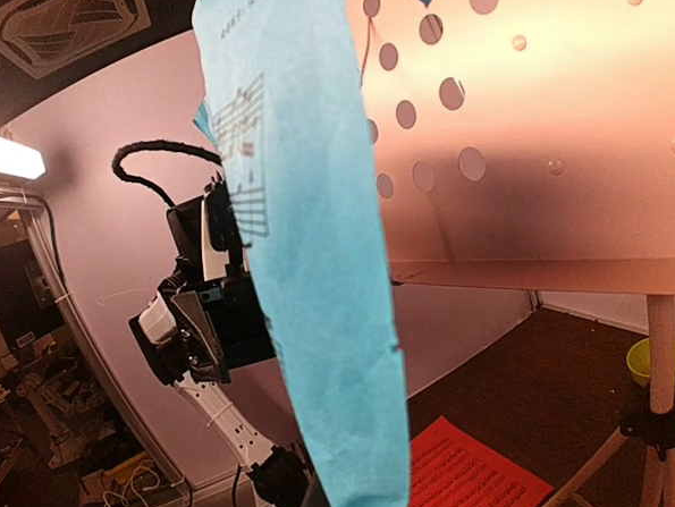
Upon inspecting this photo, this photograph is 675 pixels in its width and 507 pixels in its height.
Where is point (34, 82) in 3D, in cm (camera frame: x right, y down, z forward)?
(-192.9, -107.0, 174.3)

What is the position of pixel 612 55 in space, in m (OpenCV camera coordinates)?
(0.118, -0.085, 0.120)

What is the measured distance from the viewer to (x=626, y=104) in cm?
12.4

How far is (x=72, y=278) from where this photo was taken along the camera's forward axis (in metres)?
0.648

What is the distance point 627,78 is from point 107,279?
813 mm

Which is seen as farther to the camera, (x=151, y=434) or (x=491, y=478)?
(x=151, y=434)

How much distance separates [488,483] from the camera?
0.502m

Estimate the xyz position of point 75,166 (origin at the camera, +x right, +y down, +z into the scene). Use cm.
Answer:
(-52.4, -17.1, 63.2)

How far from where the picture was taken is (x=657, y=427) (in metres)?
0.184

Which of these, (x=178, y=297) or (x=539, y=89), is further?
(x=178, y=297)

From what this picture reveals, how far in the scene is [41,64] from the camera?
64.64 inches

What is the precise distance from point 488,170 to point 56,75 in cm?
276.7

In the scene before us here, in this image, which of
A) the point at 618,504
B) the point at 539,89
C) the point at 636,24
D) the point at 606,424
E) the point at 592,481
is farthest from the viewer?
the point at 606,424

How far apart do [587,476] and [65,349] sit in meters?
0.964

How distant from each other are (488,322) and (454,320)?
0.361ft

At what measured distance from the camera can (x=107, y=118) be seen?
2.108 feet

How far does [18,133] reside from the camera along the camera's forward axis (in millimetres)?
583

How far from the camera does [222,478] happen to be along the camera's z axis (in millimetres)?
756

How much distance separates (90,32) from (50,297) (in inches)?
76.83

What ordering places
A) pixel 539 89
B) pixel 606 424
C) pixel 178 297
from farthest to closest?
pixel 606 424, pixel 178 297, pixel 539 89

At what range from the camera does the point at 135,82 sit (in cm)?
65.1

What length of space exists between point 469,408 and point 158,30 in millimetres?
2830

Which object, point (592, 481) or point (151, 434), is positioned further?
point (151, 434)
